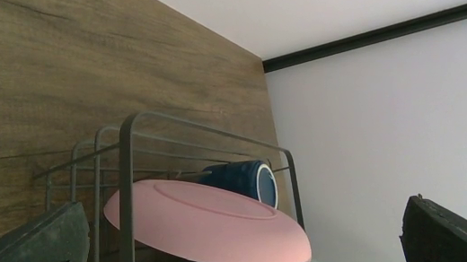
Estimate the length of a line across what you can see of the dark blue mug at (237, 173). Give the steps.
Real size ≈ 10.0 cm
Endpoints: (212, 165), (276, 187)
Apparent size = √((276 - 212)² + (187 - 165)²) = 68 px
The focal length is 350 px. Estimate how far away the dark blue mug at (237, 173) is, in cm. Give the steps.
Depth = focal length × real size / apparent size = 350 × 10.0 / 68 = 51.5 cm
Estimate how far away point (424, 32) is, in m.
0.857
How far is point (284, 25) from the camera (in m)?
0.751
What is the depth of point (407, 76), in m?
0.862
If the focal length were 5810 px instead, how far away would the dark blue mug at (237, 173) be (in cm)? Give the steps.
Depth = focal length × real size / apparent size = 5810 × 10.0 / 68 = 854.4 cm
